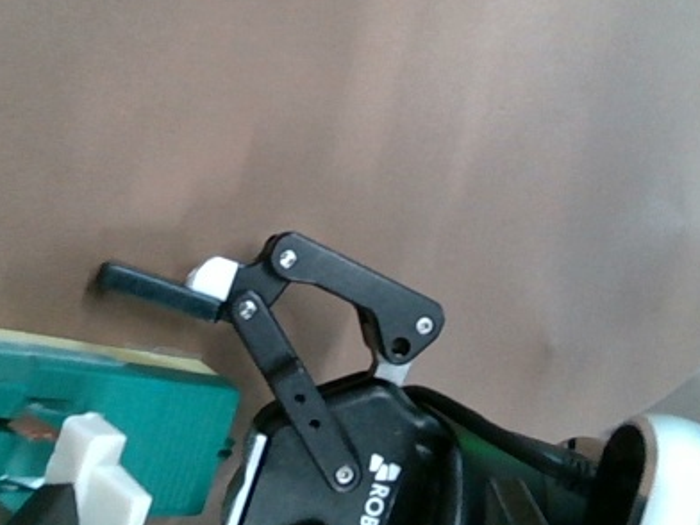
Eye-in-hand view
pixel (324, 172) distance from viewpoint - 265 millimetres
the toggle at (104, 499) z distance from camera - 155 millimetres
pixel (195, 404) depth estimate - 213 millimetres
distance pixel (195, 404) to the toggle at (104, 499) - 59 millimetres
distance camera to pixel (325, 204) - 268 millimetres
